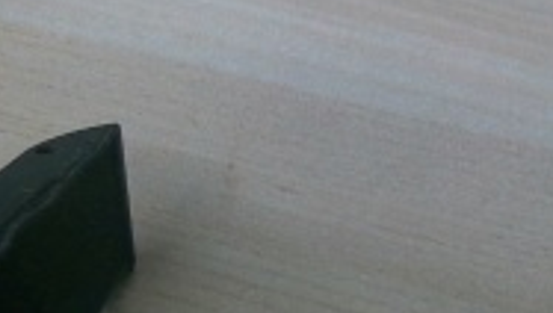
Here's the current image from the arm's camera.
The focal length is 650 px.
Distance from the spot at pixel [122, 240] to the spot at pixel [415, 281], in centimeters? 4.3 centimeters
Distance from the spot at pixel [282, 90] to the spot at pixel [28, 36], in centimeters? 4.9 centimeters
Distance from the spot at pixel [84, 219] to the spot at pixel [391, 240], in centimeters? 4.6 centimeters
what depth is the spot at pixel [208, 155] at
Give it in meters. 0.110 meters
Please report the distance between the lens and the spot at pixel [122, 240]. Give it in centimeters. 8.8 centimeters
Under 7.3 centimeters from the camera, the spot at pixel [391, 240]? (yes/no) no
